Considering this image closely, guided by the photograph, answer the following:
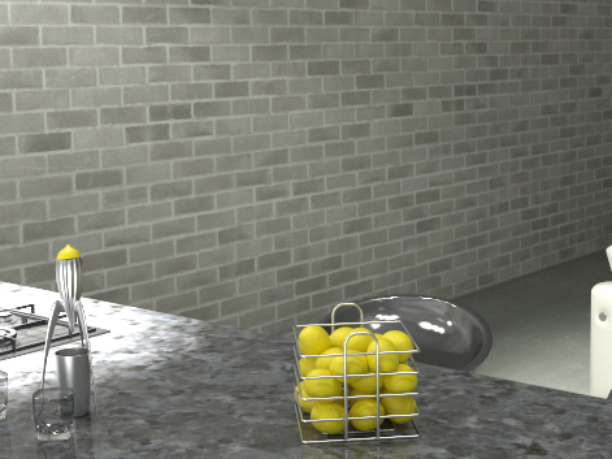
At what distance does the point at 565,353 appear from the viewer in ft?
19.3

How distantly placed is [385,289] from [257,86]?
1568mm

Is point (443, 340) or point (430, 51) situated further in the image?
point (430, 51)

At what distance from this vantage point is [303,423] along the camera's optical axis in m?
1.91

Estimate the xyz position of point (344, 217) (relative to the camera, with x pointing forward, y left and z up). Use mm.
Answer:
(6262, -213, 64)

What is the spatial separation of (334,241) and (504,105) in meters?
1.87

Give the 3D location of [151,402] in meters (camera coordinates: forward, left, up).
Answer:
(2.04, 0.27, -0.30)

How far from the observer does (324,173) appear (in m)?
6.10

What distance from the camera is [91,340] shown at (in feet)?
8.14

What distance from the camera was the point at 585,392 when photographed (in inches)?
206

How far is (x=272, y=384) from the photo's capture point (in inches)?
83.7

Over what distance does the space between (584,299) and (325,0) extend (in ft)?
8.31

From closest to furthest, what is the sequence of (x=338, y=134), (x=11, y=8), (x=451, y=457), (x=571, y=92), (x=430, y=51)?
(x=451, y=457) < (x=11, y=8) < (x=338, y=134) < (x=430, y=51) < (x=571, y=92)

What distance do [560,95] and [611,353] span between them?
3417 mm

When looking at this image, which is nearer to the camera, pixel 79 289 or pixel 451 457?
pixel 451 457

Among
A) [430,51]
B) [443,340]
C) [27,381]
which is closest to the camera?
[27,381]

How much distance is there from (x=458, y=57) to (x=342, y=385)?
17.3 feet

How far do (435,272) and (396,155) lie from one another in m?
0.84

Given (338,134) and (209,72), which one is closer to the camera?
(209,72)

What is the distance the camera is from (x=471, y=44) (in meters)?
7.05

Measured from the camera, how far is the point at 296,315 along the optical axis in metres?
6.03

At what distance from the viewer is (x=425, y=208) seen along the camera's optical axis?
684 cm

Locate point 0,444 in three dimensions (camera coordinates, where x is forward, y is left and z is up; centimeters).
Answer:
(186, 47, -33)
